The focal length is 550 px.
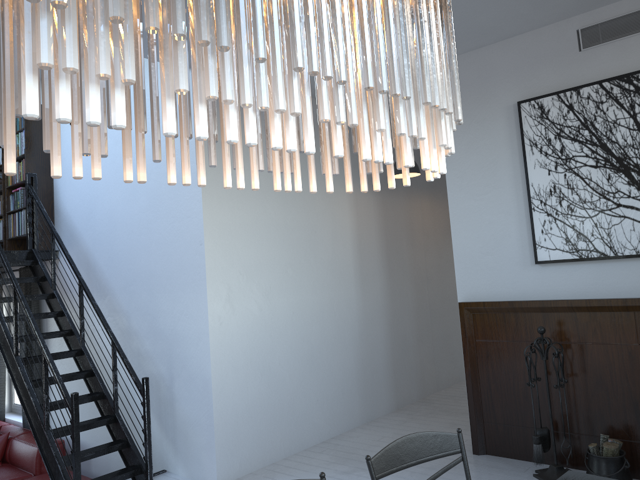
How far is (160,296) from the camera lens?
4731 mm

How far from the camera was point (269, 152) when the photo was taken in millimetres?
897

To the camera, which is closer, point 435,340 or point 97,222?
point 97,222

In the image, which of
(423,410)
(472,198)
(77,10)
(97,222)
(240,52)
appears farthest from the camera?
(423,410)

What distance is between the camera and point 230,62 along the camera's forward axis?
0.53m

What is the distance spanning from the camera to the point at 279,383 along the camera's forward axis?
4778mm

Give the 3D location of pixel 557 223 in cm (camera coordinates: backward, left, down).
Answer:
(-414, -178, 4)

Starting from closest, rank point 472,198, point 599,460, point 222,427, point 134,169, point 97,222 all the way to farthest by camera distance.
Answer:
point 599,460 < point 222,427 < point 472,198 < point 134,169 < point 97,222

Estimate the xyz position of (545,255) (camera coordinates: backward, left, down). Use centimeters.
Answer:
(-419, -170, 28)

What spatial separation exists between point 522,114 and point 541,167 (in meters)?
0.45

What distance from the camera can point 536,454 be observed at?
152 inches

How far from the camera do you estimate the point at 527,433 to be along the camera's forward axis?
424 cm

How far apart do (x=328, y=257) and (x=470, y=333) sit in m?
1.59

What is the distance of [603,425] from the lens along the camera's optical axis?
3898mm

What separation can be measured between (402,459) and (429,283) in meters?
5.10

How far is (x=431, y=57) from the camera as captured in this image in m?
0.75

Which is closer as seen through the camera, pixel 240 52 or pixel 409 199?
pixel 240 52

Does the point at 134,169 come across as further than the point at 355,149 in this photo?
Yes

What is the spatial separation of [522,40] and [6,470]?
6.15 m

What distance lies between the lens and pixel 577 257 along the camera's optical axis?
4.04 metres

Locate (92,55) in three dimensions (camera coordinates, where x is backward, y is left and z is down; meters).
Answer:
(-0.45, 0.19, -0.13)

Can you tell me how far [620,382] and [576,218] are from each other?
3.85 ft

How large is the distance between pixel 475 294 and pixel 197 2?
4.40 m
